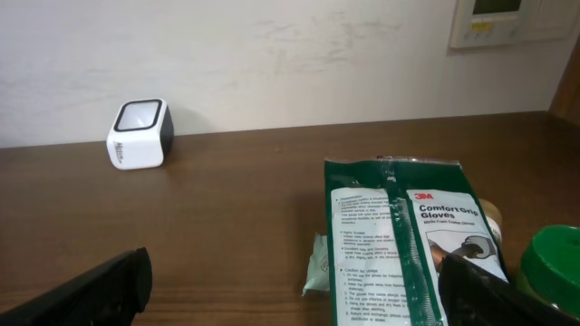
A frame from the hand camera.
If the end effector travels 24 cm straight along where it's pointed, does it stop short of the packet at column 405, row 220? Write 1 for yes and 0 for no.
0
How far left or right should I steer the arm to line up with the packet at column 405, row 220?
Right by 10.1 cm
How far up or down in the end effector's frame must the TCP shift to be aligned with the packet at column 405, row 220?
Down by 8.0 cm
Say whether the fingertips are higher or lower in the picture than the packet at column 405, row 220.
Lower
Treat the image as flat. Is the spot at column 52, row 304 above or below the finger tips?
Below
